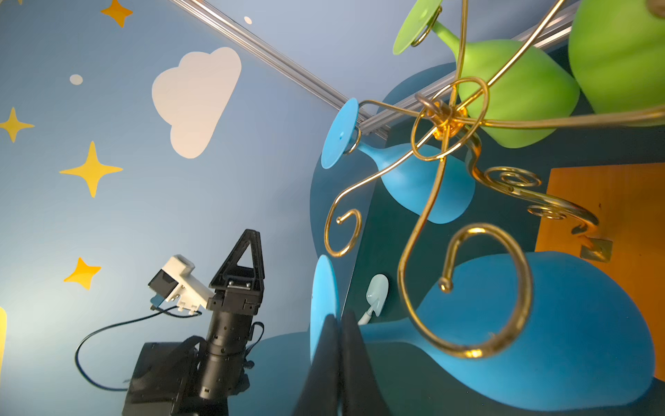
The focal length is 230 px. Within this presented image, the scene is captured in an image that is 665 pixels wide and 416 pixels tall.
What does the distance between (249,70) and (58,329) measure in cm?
70.1

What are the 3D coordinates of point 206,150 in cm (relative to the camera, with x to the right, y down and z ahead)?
(-33.9, -9.9, 61.8)

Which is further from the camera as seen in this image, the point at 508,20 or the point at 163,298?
the point at 508,20

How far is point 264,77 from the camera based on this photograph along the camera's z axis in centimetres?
69.3

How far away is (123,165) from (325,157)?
0.555 m

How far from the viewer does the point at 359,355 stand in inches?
2.73

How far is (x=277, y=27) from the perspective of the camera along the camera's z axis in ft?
1.970

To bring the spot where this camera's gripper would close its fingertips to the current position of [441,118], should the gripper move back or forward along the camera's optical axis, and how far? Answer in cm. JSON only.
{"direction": "forward", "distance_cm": 5.7}

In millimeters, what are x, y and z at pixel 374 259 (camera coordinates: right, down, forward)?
(111, 180, 656)

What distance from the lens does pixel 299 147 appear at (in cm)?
73.4

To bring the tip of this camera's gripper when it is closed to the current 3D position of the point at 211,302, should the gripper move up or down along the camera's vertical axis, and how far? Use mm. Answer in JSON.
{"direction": "down", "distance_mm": 83}

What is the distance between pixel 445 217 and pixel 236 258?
26.6cm

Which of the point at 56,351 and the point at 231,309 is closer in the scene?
the point at 231,309

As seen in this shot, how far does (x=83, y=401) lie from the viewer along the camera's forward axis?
493mm

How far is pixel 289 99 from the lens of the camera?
72.4 centimetres

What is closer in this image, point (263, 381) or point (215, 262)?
point (215, 262)

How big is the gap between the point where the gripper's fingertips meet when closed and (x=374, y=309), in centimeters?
54.3

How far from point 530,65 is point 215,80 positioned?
26.72 inches

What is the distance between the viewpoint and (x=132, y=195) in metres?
0.544

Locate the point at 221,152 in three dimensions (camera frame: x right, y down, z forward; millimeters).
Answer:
(-309, -99, 634)

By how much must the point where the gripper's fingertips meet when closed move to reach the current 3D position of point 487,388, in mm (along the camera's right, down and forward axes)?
(67, 29, 6)

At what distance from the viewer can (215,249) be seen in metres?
0.617

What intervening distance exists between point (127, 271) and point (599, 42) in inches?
31.52

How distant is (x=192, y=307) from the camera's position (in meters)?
0.323

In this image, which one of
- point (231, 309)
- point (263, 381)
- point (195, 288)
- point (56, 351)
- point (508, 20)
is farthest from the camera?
point (263, 381)

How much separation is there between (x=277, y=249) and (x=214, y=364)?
0.397 meters

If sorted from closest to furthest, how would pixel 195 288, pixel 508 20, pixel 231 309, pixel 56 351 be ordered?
pixel 231 309
pixel 195 288
pixel 508 20
pixel 56 351
